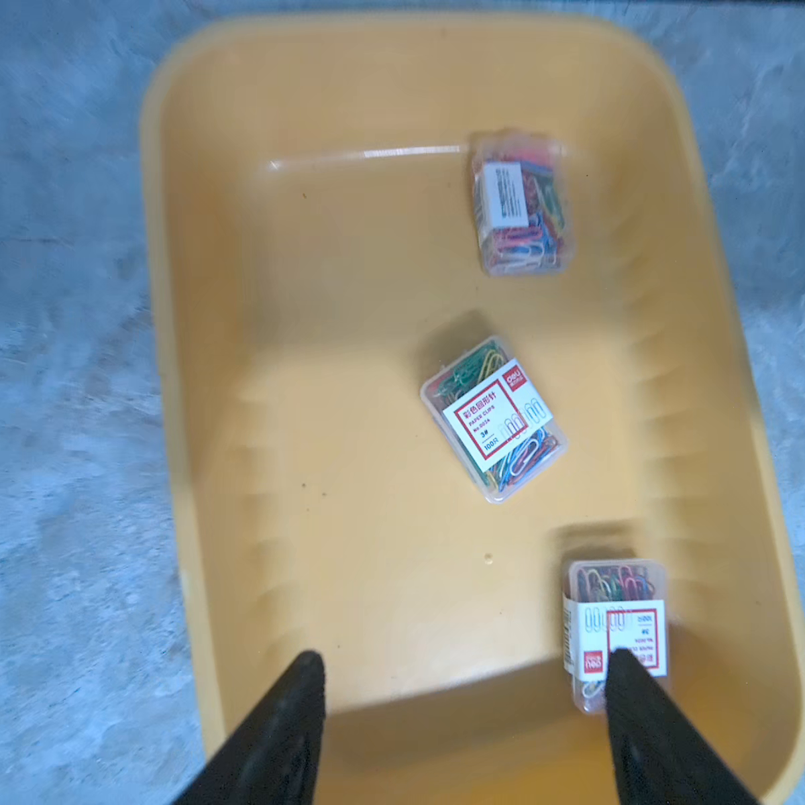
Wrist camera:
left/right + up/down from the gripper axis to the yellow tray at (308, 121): left 3.3in / up 4.3in
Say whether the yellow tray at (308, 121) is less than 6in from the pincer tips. no
